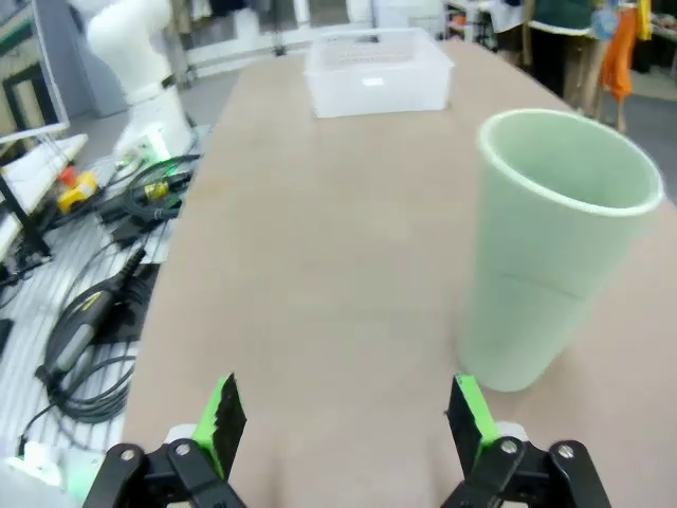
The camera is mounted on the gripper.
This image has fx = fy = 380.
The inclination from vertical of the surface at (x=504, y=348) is 4 degrees.
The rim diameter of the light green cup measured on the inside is 79 millimeters.
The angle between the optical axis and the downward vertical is 46 degrees.
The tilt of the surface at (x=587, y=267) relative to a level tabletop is 85 degrees.
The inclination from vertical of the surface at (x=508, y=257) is 4 degrees.
